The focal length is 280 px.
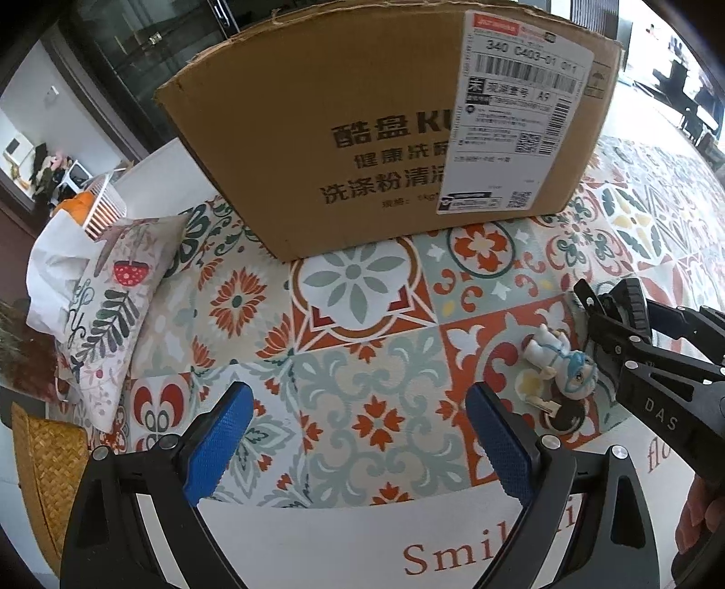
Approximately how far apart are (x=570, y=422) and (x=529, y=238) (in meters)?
0.131

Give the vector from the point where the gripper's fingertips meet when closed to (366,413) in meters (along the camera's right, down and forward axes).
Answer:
(0.004, 0.027, 0.024)

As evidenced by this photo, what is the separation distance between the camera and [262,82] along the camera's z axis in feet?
0.256

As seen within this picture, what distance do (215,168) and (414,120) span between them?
0.099 m

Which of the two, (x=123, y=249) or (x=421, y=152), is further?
(x=123, y=249)

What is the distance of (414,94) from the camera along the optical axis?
9.1cm

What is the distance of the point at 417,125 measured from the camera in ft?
0.350

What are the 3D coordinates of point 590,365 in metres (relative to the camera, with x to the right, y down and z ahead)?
(0.127, 0.032, 0.112)

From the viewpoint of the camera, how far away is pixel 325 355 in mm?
173

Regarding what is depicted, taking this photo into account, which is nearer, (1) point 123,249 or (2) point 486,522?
(2) point 486,522

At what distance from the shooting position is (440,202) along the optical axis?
158mm

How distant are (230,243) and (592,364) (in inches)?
11.27

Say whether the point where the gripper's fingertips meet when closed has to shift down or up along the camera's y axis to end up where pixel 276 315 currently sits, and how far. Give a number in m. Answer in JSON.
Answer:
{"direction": "up", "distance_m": 0.030}

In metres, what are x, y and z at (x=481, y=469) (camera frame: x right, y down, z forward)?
(0.070, 0.092, 0.128)

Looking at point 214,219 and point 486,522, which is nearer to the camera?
point 486,522

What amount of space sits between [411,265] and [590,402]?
15.5 cm

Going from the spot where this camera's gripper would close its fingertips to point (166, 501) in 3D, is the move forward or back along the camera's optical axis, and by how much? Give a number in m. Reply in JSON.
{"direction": "back", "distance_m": 0.088}

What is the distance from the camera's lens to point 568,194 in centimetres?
15.0

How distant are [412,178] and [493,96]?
0.065 meters

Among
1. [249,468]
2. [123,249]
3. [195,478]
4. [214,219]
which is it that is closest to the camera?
[195,478]

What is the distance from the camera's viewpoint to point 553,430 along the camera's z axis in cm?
12.4

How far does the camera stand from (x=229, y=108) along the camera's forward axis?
0.279ft

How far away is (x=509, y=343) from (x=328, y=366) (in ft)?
0.372

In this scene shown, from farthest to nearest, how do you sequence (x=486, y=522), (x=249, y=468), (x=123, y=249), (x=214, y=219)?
(x=214, y=219) > (x=123, y=249) > (x=249, y=468) > (x=486, y=522)

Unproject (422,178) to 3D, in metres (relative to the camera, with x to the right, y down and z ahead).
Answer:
(0.035, -0.071, 0.139)

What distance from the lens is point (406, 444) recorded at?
5.65 inches

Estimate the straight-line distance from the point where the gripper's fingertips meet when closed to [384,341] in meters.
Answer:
0.044
